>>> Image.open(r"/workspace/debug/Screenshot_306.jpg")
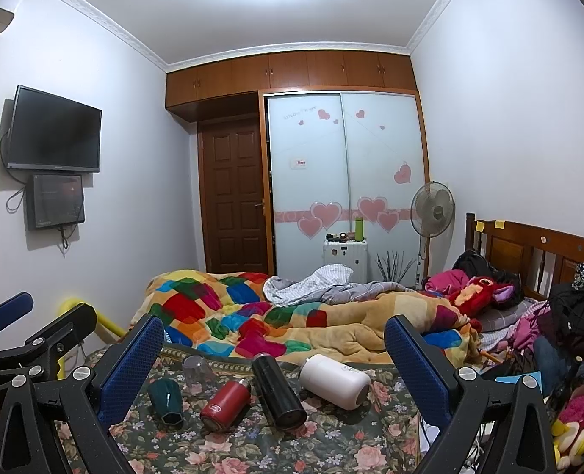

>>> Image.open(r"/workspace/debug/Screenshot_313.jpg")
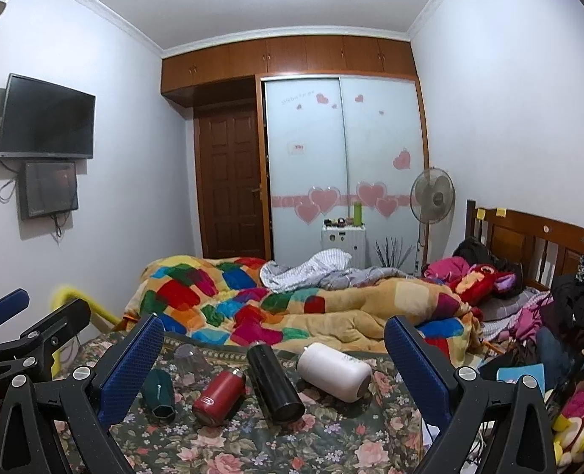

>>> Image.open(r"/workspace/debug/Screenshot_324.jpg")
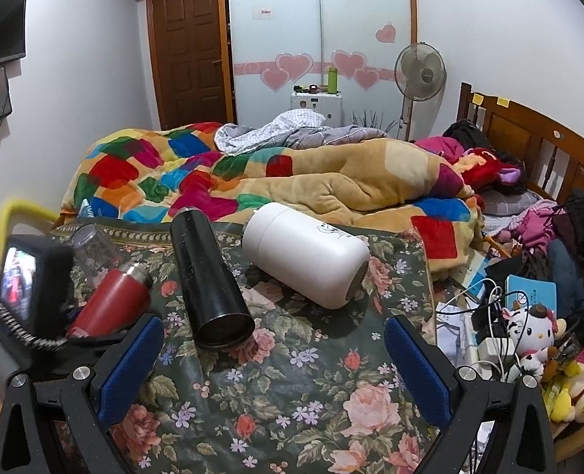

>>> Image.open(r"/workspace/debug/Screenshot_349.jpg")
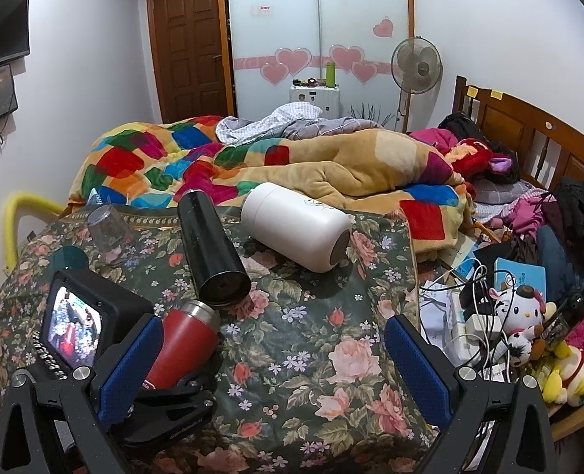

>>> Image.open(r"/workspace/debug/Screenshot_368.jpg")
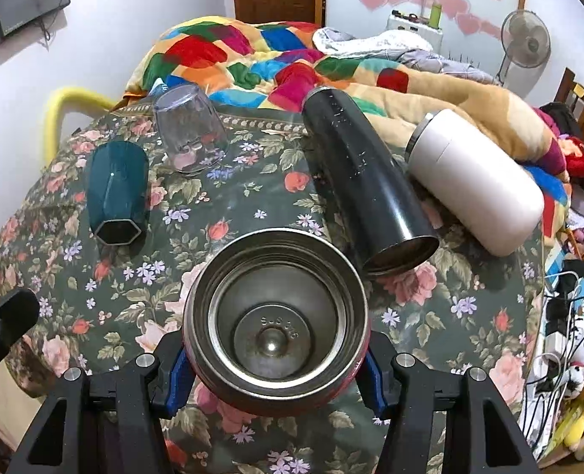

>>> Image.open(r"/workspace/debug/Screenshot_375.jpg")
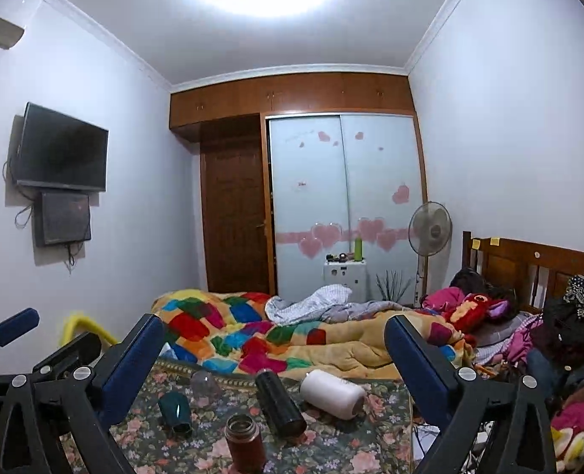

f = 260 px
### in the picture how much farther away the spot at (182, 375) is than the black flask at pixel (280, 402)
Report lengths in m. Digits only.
0.26

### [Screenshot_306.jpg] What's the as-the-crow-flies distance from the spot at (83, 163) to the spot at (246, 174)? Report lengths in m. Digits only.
1.93

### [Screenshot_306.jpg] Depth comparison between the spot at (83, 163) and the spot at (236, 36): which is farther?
spot at (236, 36)

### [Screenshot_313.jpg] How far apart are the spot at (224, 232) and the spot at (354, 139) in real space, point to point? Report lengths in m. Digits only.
1.78

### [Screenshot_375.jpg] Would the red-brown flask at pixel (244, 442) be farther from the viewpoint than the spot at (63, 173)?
Nope.

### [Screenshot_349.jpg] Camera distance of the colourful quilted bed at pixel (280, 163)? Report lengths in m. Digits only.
0.78

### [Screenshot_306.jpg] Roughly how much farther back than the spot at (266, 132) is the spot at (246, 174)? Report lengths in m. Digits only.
0.68

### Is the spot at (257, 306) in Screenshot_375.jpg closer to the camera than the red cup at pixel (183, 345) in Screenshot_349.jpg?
Nope.

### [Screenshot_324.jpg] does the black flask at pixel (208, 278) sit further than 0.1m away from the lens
Yep.

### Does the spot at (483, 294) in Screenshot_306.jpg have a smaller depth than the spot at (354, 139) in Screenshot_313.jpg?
Yep.

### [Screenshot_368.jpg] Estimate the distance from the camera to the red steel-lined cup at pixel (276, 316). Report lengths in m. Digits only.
0.09

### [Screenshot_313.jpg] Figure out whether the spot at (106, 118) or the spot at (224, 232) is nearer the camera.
spot at (106, 118)

